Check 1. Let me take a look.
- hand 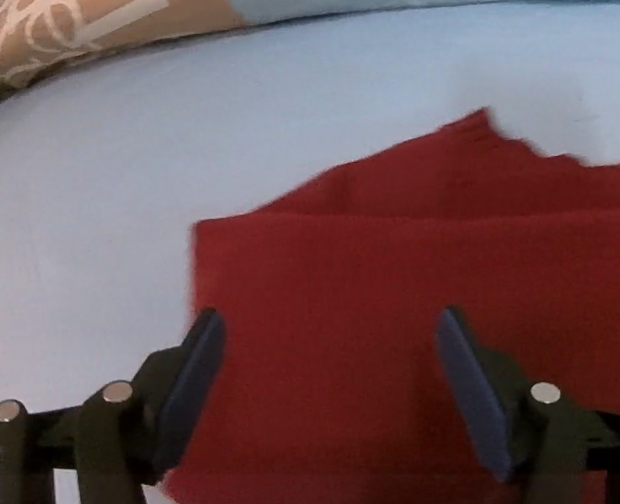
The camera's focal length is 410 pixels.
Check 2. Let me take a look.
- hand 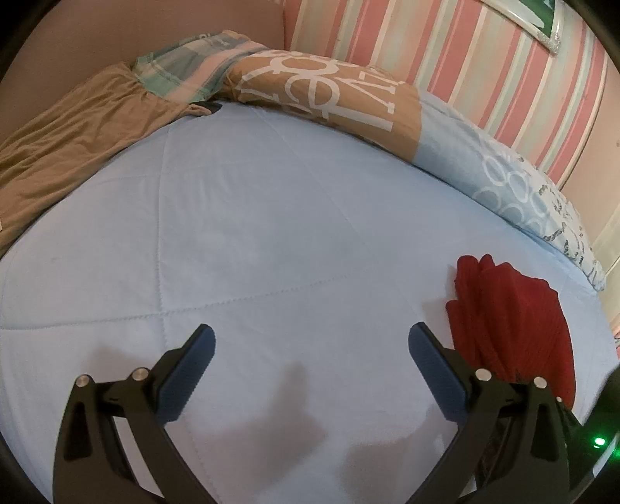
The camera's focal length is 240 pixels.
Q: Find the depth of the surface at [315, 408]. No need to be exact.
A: 158 millimeters
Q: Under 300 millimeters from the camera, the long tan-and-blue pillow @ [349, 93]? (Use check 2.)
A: no
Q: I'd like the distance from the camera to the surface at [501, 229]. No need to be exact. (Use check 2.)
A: 463 millimeters
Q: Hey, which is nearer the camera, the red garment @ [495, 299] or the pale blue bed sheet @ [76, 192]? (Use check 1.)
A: the red garment
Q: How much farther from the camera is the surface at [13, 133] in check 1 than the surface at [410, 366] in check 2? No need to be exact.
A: 277 millimeters
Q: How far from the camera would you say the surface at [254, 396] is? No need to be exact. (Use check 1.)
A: 173 millimeters
